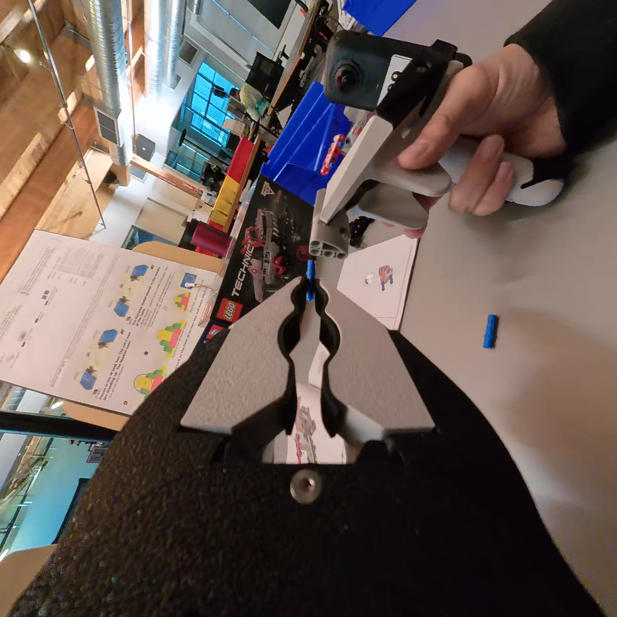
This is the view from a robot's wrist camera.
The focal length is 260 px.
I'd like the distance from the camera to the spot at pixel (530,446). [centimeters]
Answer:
14.4cm
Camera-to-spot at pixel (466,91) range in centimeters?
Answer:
14.5cm
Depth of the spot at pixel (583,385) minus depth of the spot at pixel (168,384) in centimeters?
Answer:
6.0cm
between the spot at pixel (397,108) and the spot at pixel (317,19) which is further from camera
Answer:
the spot at pixel (317,19)
